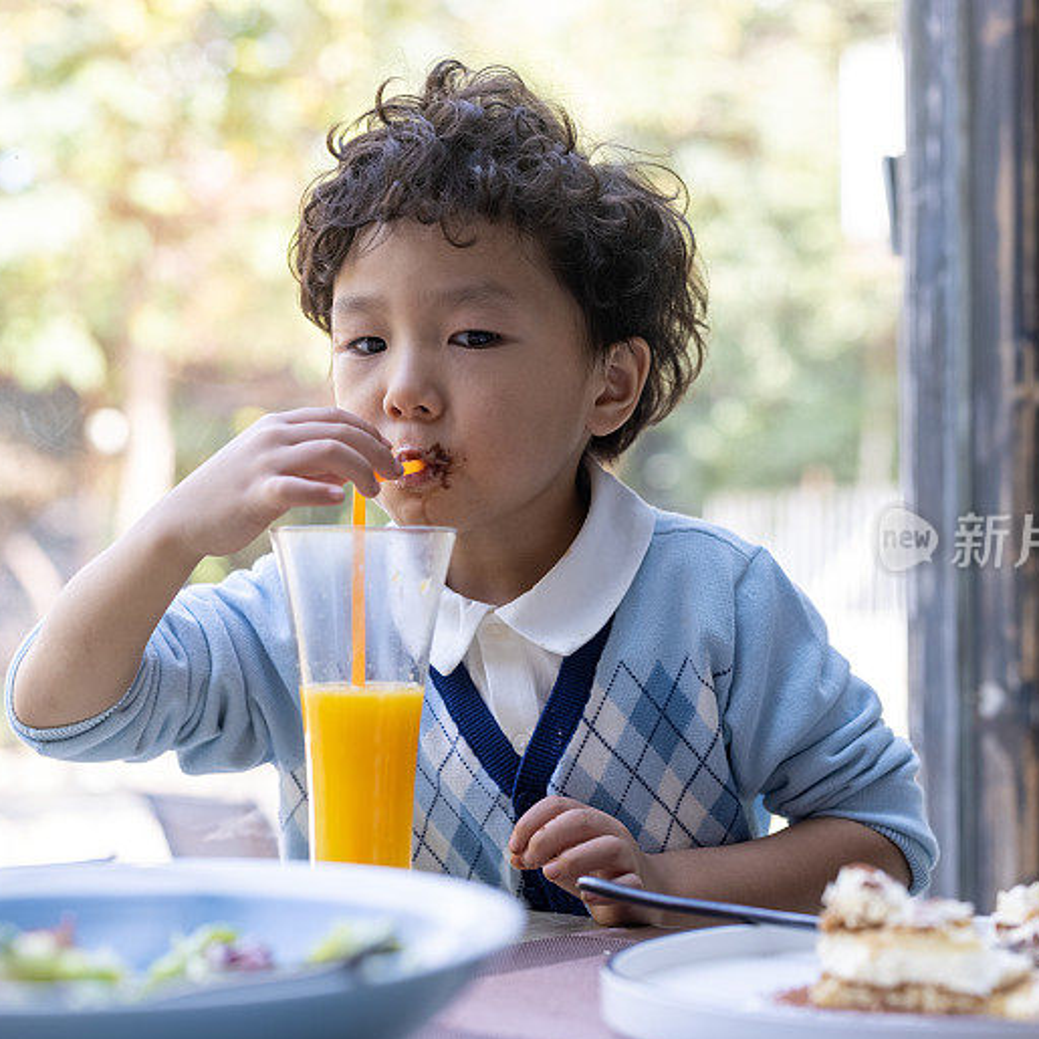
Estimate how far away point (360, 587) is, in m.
0.900
